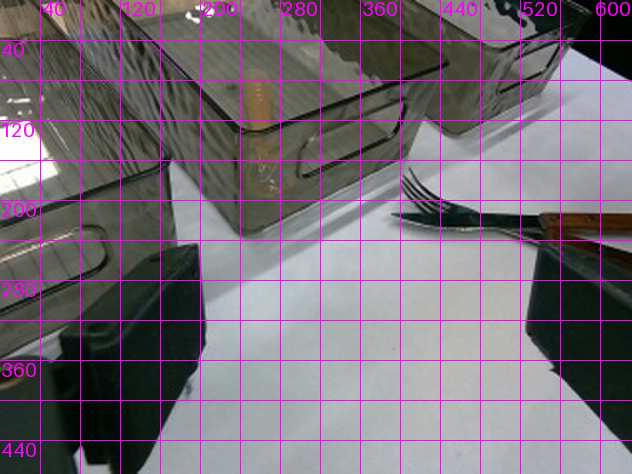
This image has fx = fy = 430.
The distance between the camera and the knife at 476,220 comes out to 28 centimeters.
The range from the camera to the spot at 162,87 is 24 centimeters.
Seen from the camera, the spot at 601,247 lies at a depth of 27 centimeters.
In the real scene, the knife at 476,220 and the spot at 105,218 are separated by 22 centimeters, point to point.
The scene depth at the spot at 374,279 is 25 centimeters.
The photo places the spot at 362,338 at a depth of 22 centimeters.
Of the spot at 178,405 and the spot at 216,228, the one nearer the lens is the spot at 178,405.
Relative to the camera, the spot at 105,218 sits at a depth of 17 centimeters.
